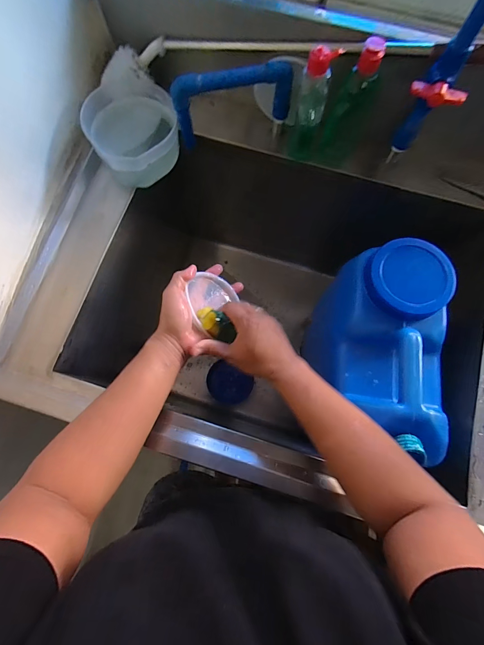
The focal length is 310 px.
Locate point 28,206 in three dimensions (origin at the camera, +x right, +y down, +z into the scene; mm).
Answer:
(-321, -175, 461)

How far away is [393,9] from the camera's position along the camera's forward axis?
0.429 meters

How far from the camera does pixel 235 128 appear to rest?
0.595m

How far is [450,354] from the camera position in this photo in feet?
1.717

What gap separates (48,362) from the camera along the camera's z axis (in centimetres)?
44.6

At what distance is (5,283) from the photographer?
44.2 cm

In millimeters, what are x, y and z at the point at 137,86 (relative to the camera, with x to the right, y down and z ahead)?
(-171, -386, 501)

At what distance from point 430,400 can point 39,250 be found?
25.47 inches

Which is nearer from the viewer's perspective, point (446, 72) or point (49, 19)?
point (446, 72)

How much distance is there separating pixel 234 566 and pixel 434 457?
329 millimetres

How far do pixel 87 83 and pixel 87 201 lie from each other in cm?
20.0

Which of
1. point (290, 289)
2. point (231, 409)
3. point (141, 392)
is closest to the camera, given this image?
point (141, 392)

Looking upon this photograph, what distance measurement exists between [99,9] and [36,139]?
0.232 m

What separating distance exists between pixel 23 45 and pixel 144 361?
458 millimetres

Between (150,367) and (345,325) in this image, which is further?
(345,325)

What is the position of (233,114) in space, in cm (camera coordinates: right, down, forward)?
(-1.6, -39.3, 58.0)

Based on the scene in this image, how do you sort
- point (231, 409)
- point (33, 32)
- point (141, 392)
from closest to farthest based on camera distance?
point (141, 392), point (33, 32), point (231, 409)

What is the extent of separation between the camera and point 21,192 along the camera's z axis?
44.9 cm

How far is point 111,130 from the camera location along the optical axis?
0.501 m

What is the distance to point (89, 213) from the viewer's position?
1.681 ft

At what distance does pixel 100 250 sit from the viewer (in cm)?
49.2

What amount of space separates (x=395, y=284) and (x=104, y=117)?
0.521 meters
